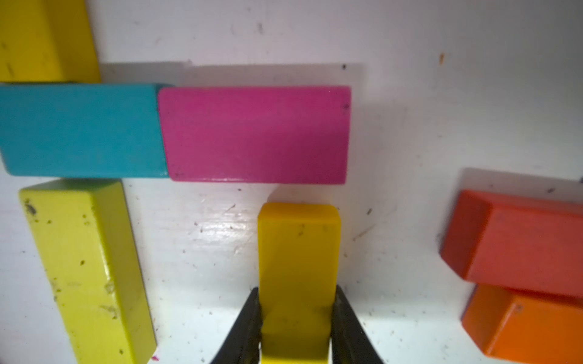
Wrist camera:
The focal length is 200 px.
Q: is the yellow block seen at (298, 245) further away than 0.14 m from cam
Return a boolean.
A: false
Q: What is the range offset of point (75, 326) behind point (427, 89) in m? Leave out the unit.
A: 0.021
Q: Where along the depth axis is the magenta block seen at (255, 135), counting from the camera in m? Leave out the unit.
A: 0.065
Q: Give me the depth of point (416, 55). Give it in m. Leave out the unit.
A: 0.068
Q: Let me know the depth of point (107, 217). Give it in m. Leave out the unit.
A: 0.081
